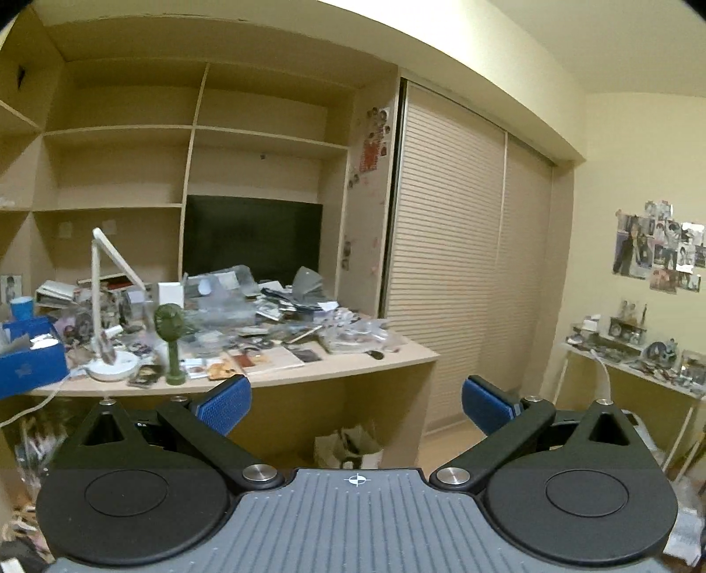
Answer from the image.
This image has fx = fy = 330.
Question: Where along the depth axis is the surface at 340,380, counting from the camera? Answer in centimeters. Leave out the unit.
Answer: 147

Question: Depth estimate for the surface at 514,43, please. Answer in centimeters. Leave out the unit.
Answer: 114

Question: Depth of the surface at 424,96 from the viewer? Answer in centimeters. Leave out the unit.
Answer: 125

